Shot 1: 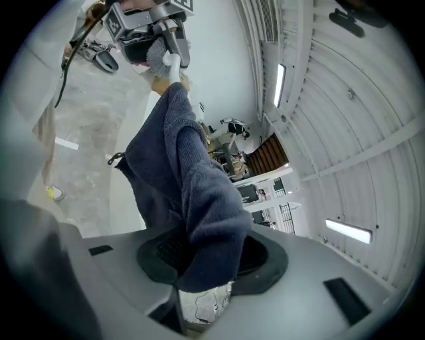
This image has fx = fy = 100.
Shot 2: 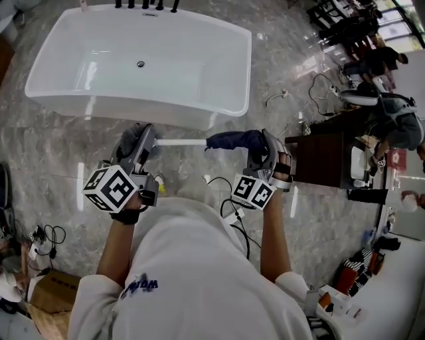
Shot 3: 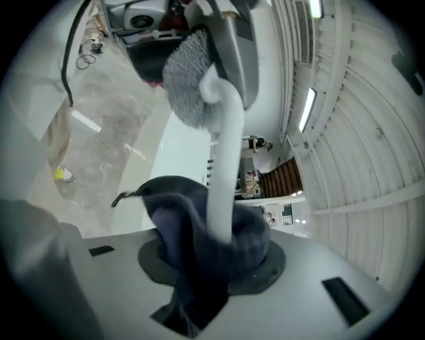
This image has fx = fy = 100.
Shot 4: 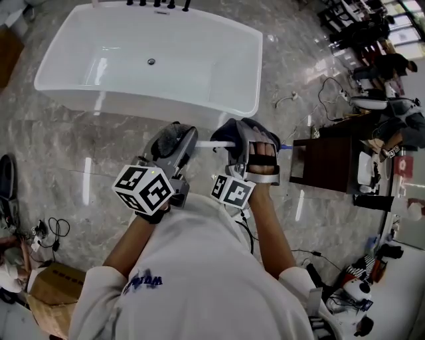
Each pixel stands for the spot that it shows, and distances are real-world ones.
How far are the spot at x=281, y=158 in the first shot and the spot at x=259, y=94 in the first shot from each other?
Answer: about 2.36 meters
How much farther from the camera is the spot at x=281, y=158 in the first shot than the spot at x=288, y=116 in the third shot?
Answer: 0.56 meters
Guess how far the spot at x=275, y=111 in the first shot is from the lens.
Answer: about 2.69 meters
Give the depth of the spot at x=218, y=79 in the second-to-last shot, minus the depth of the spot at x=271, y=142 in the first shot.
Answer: -3.49 meters
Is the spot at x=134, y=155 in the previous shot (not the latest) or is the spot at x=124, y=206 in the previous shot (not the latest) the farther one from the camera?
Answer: the spot at x=134, y=155 in the previous shot (not the latest)
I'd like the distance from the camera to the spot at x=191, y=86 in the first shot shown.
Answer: about 2.23 meters
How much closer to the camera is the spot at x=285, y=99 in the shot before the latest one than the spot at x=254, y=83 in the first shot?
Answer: 0.38 meters
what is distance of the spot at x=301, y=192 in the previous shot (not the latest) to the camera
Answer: about 2.68 meters
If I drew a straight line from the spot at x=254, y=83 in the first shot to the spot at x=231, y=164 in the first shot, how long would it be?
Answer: about 2.88 meters
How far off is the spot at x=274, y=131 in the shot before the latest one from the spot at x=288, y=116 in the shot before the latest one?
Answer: about 1.03 meters
